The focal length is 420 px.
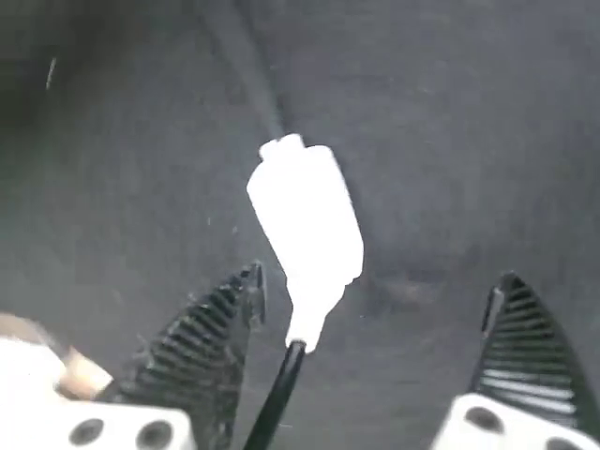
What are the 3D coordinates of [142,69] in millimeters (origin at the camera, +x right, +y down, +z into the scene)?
(-52, -51, 147)

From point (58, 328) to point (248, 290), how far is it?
140mm

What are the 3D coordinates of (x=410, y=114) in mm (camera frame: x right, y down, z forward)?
(40, -36, 149)

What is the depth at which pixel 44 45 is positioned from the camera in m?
0.145

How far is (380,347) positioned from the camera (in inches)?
8.03

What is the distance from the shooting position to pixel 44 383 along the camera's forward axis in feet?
0.752

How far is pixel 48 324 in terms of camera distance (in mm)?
208

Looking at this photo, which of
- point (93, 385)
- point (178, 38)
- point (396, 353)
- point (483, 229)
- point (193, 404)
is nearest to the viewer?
point (193, 404)

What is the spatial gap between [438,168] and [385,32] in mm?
52

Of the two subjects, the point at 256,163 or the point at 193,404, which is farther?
the point at 256,163

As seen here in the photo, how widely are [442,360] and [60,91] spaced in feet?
0.653

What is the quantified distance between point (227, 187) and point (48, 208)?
76 millimetres

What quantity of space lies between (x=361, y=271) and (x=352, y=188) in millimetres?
39

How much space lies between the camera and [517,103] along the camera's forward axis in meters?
0.146

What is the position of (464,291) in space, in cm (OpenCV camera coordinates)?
(7.4, 3.1, 18.5)

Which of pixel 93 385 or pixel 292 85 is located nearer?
pixel 292 85

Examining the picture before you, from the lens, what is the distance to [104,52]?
14.5cm

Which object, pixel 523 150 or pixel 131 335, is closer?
pixel 523 150

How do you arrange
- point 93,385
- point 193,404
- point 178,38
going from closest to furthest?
point 193,404 → point 178,38 → point 93,385

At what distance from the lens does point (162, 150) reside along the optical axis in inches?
6.33

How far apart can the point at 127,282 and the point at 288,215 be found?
3.25 inches

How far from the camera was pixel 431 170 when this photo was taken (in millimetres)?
159

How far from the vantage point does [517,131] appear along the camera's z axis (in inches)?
5.92
